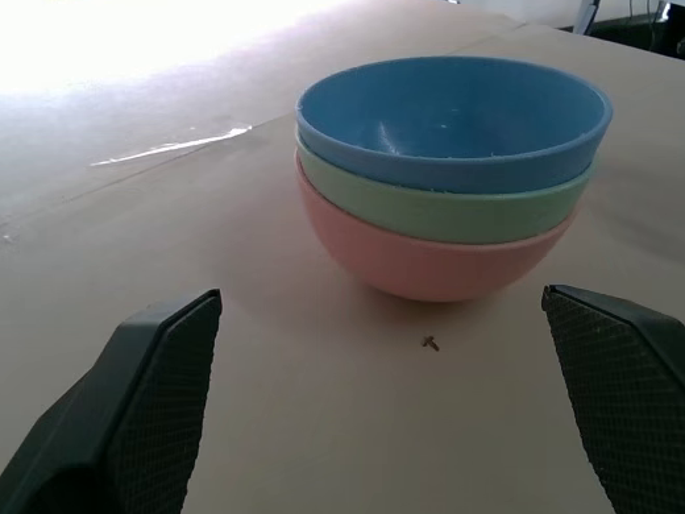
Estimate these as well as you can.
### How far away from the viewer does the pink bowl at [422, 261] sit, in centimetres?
around 20.0 centimetres

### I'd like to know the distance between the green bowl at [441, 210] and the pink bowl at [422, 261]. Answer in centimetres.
around 2.5 centimetres

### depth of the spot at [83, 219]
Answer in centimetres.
around 29.0 centimetres

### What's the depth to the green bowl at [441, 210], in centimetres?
around 18.3 centimetres

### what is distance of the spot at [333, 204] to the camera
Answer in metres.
around 0.212 metres

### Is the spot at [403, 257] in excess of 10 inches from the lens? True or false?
false

